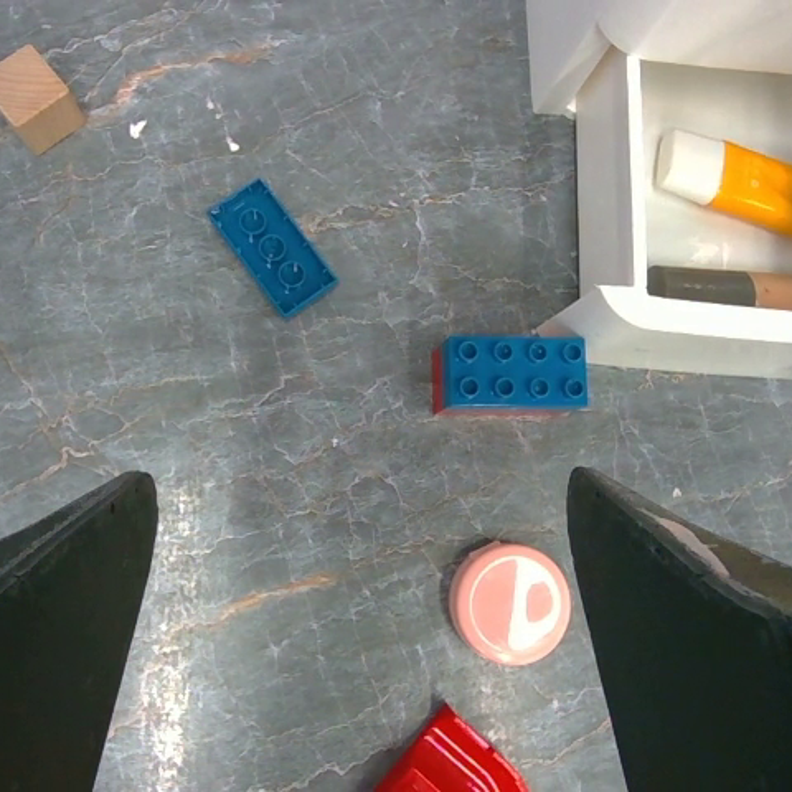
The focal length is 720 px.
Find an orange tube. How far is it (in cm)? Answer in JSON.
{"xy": [733, 180], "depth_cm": 35.1}
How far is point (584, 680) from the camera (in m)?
0.341
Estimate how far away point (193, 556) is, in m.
0.328
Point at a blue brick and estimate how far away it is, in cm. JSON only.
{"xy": [256, 226], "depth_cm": 34.8}
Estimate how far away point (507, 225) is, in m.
0.368
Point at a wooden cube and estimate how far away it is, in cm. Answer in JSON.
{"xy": [28, 91], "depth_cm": 31.9}
